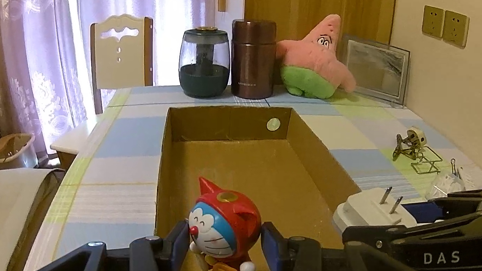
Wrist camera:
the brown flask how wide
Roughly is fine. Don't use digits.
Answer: eleven centimetres
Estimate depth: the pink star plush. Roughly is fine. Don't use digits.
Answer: fifty-seven centimetres
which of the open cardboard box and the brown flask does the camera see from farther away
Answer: the brown flask
